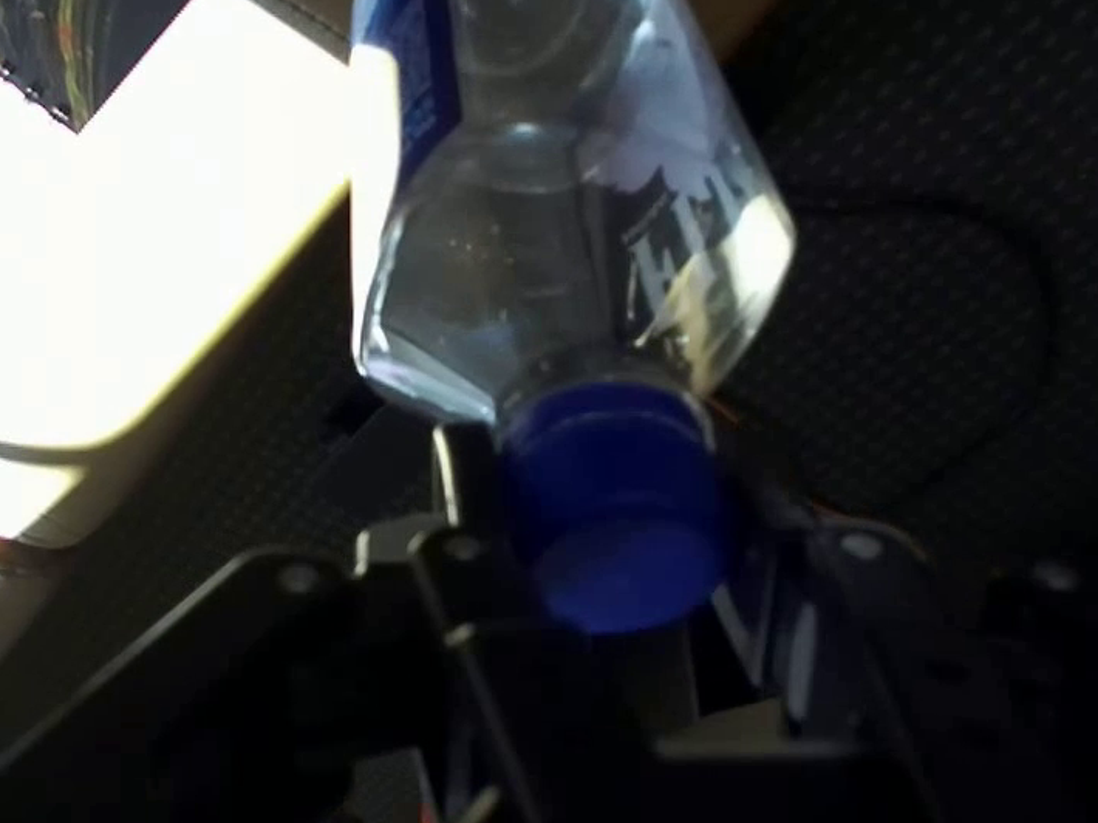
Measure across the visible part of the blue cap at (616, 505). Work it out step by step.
Real span: about 3.5 cm
Edges: (576, 386), (656, 625)
Apparent span = sqrt((656 - 576)^2 + (625 - 386)^2) = 252 px
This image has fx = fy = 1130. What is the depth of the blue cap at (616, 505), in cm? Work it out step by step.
Distance = focal length * real span / apparent span = 1130 * 3.5 / 252 = 15.7 cm
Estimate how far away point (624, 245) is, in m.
0.177
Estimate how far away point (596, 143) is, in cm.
18.2
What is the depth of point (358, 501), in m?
1.360
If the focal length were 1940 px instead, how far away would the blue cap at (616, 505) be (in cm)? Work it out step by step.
Distance = focal length * real span / apparent span = 1940 * 3.5 / 252 = 26.9 cm
